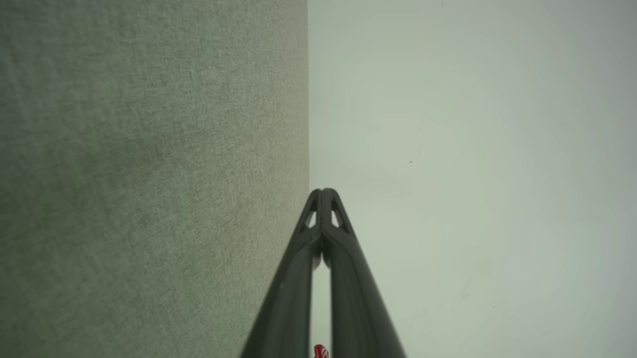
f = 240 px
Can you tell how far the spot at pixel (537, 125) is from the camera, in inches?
14.6 inches
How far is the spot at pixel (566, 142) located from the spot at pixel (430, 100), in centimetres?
23.6 centimetres
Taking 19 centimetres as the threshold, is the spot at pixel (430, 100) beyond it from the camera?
yes
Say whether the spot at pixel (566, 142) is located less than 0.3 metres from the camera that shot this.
no
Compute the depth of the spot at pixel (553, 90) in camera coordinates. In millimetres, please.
361 millimetres
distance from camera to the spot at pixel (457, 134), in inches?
16.0 inches
